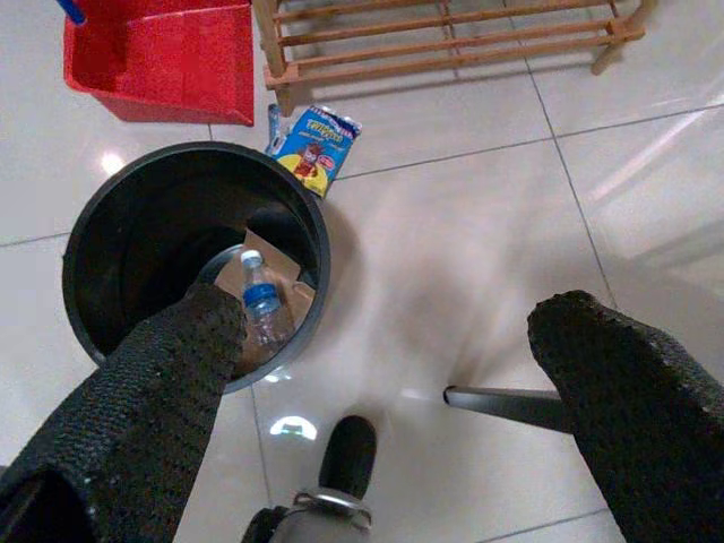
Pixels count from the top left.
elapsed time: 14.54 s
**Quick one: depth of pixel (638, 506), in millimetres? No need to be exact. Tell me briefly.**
72 mm, roughly.

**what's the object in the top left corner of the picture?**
a red plastic dustpan

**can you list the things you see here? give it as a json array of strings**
["black bin", "plastic bottle", "brown cardboard", "red dustpan", "blue and yellow packet", "wooden rack", "dark metal leg", "gripper fingers"]

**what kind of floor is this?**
shiny pale tiles

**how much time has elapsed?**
14.54 s

